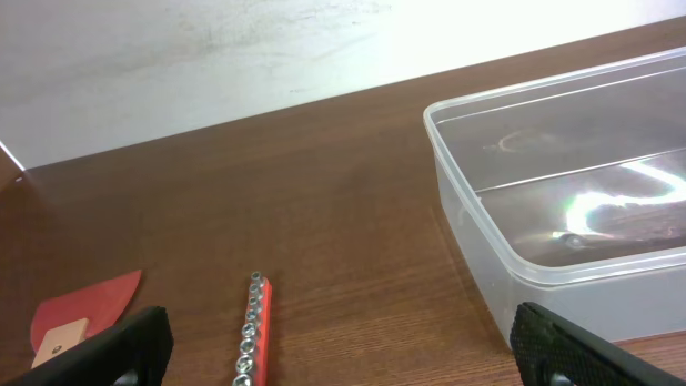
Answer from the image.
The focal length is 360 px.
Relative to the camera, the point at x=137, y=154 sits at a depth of 60.5 centimetres.
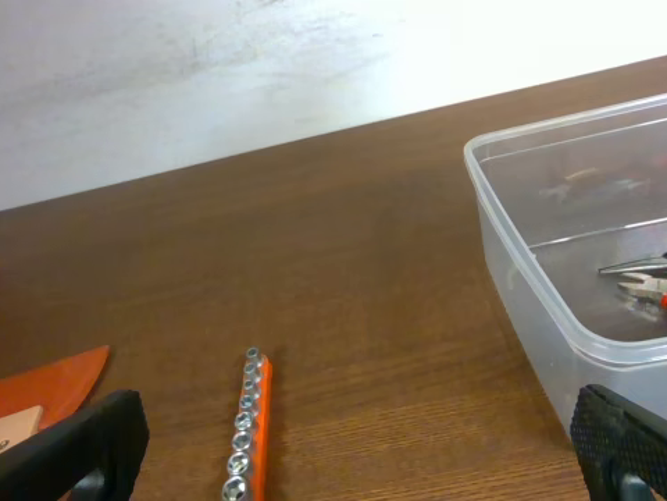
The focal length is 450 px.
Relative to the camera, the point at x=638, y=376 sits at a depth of 16.1 centimetres.
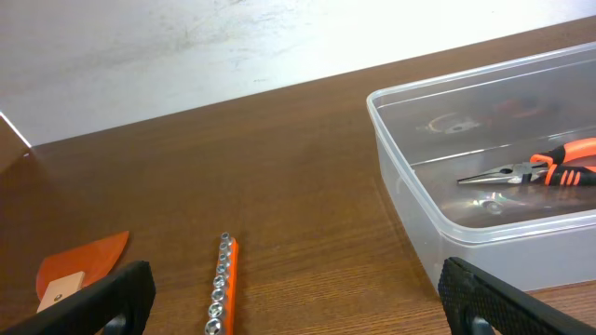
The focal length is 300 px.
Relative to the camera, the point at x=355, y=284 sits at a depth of 25.8 centimetres.
